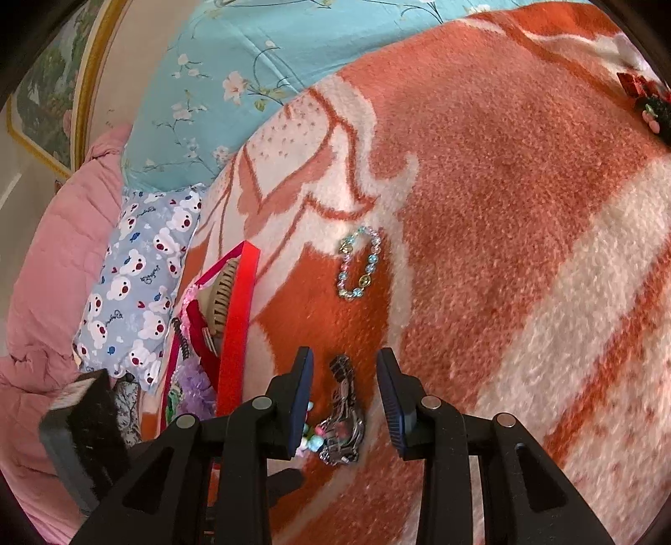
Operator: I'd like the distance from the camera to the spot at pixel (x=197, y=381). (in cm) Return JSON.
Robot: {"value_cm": 24.0}
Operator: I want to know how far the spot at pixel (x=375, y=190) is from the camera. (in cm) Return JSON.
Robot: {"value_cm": 25.3}
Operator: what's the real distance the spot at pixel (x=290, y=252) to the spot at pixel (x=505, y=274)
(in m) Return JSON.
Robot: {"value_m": 0.233}
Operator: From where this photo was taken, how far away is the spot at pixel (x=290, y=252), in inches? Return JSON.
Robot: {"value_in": 11.7}
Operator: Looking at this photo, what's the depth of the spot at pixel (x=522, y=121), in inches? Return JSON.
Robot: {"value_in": 5.3}
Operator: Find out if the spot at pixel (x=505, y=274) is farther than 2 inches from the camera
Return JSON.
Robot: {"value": true}
